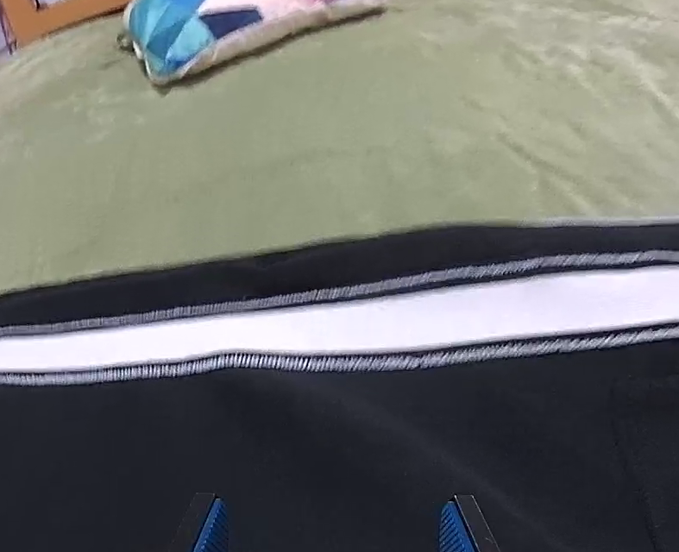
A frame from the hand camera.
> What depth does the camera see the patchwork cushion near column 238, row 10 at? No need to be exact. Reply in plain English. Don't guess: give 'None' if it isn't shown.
The camera is 23 in from the patchwork cushion near column 238, row 10.
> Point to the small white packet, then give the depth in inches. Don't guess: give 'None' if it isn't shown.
None
